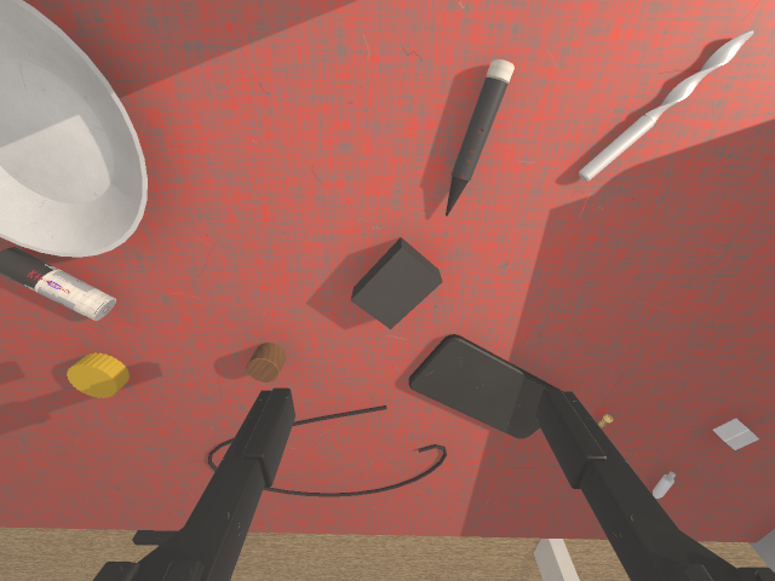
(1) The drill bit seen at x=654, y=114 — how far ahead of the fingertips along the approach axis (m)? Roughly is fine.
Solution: 0.12 meters
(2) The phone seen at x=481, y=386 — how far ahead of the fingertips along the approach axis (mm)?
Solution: 130 millimeters
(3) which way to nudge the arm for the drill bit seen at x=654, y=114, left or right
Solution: right
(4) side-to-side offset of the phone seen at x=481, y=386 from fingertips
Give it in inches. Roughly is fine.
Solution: 3 inches to the right
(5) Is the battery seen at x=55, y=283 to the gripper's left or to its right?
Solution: left
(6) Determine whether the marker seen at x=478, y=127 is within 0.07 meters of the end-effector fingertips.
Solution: no
